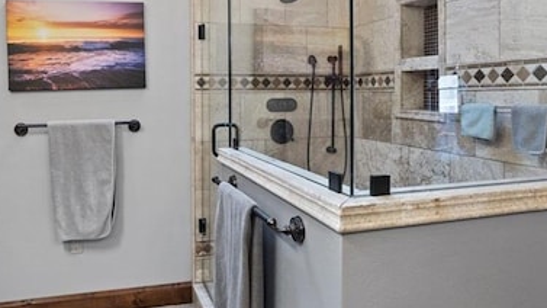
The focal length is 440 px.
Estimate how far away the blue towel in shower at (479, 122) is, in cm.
193.0
